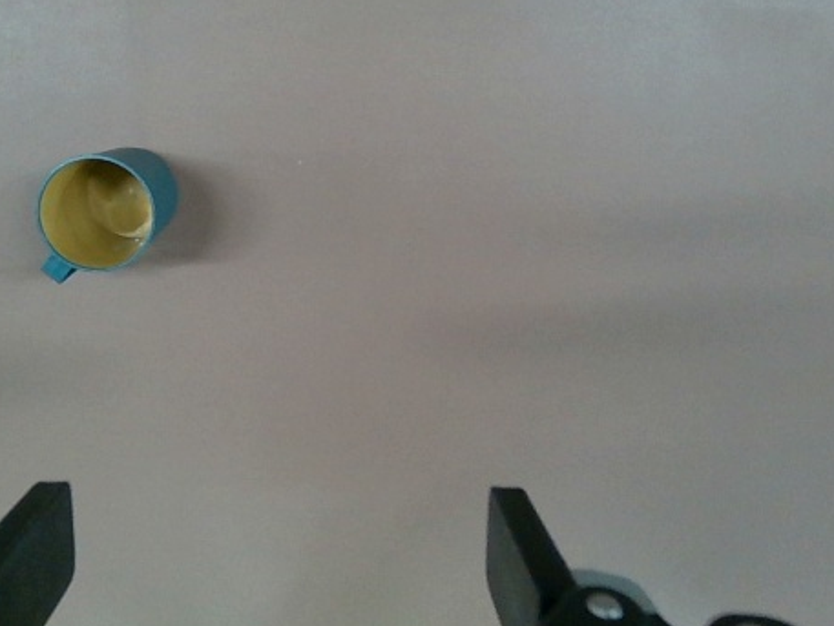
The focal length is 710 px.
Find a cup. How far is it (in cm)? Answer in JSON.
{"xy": [104, 203], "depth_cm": 57.4}
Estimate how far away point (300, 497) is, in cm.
63.6
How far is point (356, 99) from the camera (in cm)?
56.0
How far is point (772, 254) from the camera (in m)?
0.59
